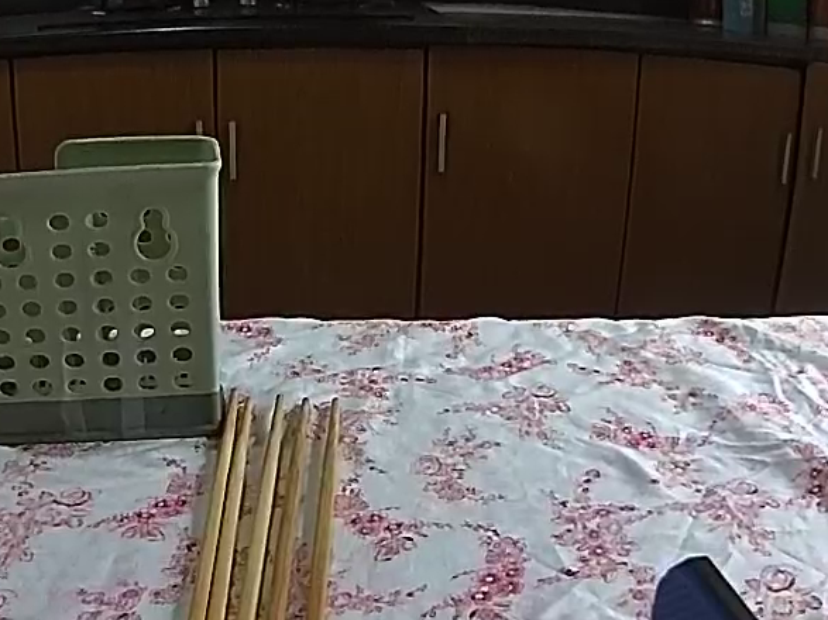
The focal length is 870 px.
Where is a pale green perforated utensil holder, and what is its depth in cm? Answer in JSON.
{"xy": [93, 296], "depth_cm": 41.3}
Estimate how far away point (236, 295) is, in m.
1.683
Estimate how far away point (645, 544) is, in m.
0.353
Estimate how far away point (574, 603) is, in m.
0.320
